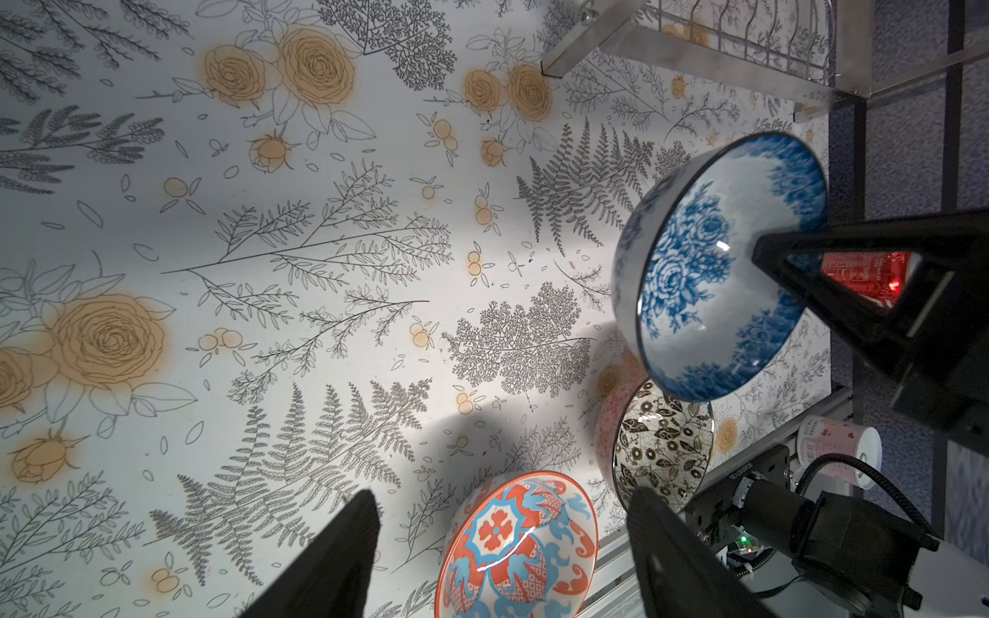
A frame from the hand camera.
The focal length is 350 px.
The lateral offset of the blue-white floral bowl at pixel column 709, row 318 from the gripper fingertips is 4.7 inches to the right.
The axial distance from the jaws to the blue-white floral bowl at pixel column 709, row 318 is 4.4 inches.
